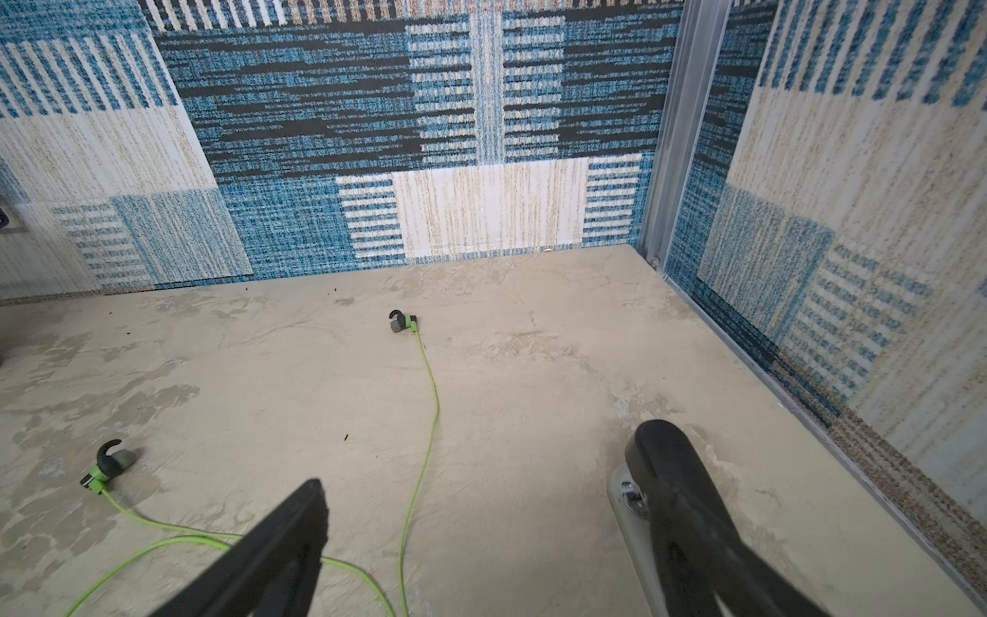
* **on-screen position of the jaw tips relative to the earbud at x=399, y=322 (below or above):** below
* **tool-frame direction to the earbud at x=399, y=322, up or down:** down
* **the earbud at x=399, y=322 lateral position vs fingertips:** 9.3 cm to the left
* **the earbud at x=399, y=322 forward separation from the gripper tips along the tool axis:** 24.7 cm
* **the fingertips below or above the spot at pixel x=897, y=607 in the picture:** above
